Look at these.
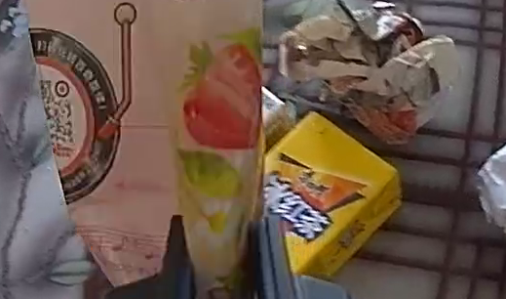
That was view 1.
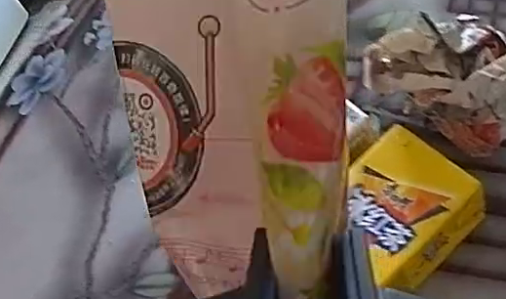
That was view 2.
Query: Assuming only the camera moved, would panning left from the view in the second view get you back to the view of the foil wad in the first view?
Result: no
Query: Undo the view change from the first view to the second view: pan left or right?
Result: right
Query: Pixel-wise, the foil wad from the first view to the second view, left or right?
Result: right
